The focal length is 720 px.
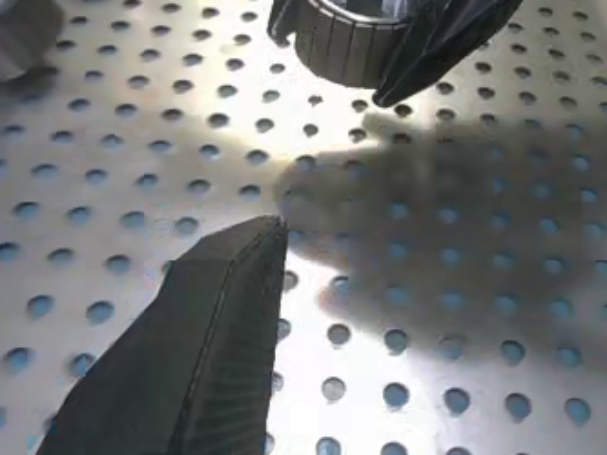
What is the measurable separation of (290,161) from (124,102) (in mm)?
60

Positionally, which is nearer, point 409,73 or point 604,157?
point 409,73

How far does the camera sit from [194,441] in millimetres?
68

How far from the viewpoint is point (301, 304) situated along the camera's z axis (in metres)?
0.189

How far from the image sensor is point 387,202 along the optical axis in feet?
0.697

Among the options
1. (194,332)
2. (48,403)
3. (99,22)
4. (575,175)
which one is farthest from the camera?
(99,22)

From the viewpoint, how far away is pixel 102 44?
0.848 ft

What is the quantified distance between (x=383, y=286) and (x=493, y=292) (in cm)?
3.0

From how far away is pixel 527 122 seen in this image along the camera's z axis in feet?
0.793

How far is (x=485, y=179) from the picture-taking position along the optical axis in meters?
0.221

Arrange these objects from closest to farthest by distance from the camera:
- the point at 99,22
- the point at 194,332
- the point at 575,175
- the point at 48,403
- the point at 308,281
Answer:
the point at 194,332 < the point at 48,403 < the point at 308,281 < the point at 575,175 < the point at 99,22

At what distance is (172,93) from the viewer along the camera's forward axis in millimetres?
242

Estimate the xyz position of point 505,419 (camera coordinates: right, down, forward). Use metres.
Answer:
(0.048, 0.045, 0.167)

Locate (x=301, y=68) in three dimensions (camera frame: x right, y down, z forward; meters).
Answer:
(0.000, -0.057, 0.254)

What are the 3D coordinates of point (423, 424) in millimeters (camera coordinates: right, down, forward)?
(28, 46, 167)

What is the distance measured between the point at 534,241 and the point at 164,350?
15.3cm

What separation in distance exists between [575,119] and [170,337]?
20.6cm

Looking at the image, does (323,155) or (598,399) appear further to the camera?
(323,155)

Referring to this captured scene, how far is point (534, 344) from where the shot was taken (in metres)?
0.181

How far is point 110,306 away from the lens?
188 mm

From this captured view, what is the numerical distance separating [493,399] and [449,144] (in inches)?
3.58

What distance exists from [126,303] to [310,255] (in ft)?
0.162

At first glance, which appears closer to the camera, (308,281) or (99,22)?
(308,281)
